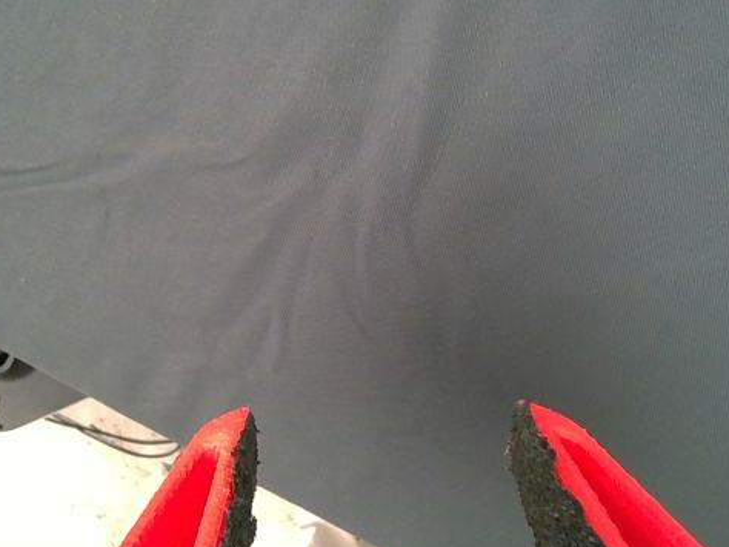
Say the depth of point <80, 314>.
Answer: 25.2 cm
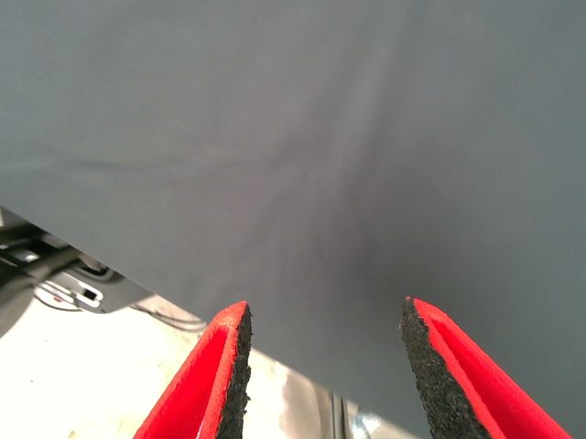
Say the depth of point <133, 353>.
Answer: 139.7 cm
